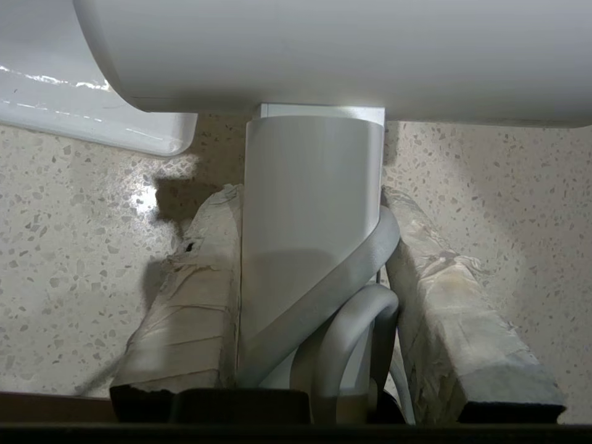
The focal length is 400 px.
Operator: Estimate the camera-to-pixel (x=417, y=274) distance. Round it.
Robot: 10 centimeters
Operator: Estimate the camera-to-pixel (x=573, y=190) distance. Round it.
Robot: 27 centimeters
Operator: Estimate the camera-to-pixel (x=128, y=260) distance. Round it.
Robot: 20 centimeters
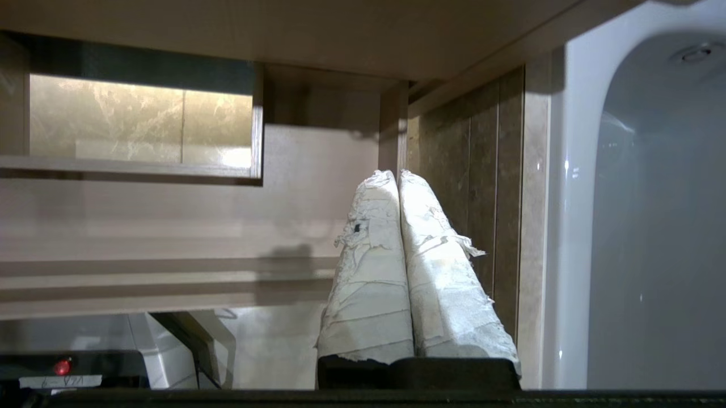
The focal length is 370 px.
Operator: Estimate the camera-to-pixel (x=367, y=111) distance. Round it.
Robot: 63 centimeters
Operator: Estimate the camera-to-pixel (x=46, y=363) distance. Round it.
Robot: 52 centimeters
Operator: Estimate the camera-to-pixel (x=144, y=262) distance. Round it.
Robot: 56 centimeters
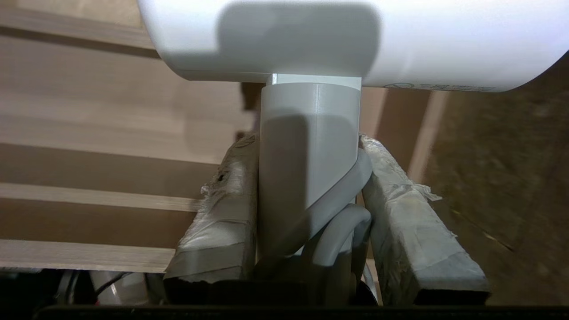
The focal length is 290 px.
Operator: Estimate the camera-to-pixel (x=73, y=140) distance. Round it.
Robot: 35 centimeters
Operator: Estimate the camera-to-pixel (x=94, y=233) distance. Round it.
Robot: 23 centimeters
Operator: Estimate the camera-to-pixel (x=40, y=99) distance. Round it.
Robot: 34 centimeters
